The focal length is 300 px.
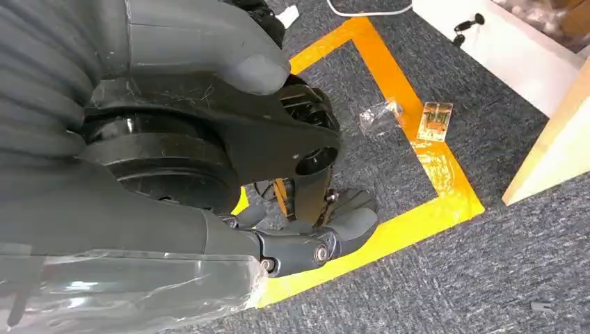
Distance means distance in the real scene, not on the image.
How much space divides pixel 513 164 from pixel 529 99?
13.1 centimetres

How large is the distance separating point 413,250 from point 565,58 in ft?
1.295

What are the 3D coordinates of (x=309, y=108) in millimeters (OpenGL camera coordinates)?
(13, 58, -285)

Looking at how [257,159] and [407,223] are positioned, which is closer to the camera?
[257,159]

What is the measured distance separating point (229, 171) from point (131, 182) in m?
0.055

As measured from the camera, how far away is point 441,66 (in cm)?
67.6

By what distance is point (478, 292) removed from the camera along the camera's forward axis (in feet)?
1.734

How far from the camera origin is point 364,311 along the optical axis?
0.595m

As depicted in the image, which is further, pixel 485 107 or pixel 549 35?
pixel 485 107

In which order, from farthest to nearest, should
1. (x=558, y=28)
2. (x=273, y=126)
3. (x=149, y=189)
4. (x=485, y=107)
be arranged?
(x=485, y=107)
(x=558, y=28)
(x=273, y=126)
(x=149, y=189)

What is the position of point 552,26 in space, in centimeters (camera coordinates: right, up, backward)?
(41.0, 22.7, -47.6)

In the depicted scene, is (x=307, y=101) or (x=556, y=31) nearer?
(x=307, y=101)

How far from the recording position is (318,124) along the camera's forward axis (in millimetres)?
287

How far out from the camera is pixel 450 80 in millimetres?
659

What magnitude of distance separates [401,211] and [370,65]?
0.372m

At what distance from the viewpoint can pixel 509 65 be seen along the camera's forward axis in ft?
1.838

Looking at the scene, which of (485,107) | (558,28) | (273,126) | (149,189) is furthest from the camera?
(485,107)

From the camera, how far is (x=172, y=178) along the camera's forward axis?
161 mm

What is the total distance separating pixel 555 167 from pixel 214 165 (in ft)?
1.427

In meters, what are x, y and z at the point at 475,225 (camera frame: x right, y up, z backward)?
(0.337, -0.105, -0.560)

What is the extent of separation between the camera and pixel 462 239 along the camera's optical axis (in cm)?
56.2

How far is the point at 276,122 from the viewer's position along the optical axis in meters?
0.236

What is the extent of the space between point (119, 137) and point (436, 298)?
58.9cm
